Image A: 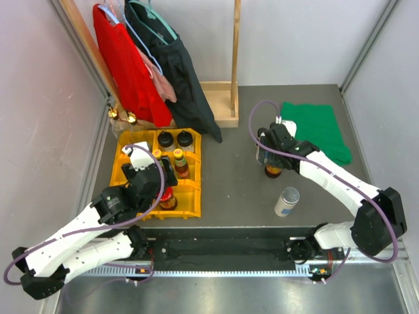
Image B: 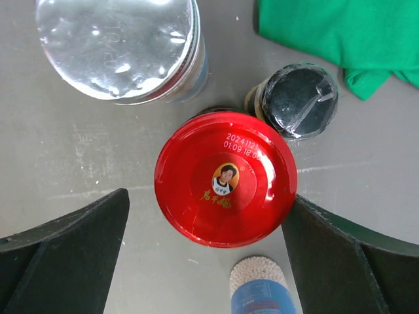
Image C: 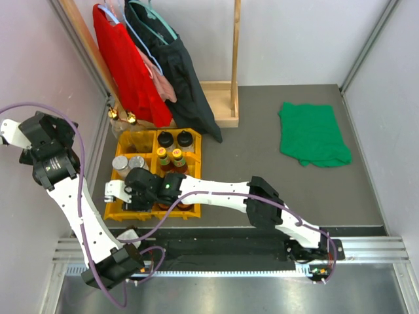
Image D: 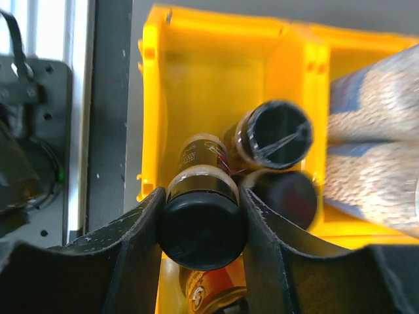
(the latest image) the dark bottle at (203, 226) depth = 11.2 cm
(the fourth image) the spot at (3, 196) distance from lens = 11.3 cm
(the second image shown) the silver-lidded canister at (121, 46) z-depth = 9.0 cm
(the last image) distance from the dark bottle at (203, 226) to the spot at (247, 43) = 17.3 cm
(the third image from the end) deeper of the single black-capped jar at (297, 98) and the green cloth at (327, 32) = The green cloth
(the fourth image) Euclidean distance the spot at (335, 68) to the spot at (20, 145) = 29.6 cm
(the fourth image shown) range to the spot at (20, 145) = 20.0 cm
